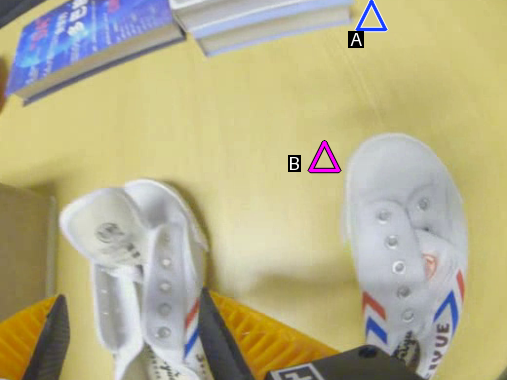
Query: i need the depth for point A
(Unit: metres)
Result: 0.29m
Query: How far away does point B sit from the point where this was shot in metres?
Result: 0.27m
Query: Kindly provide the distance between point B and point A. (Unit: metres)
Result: 0.20m
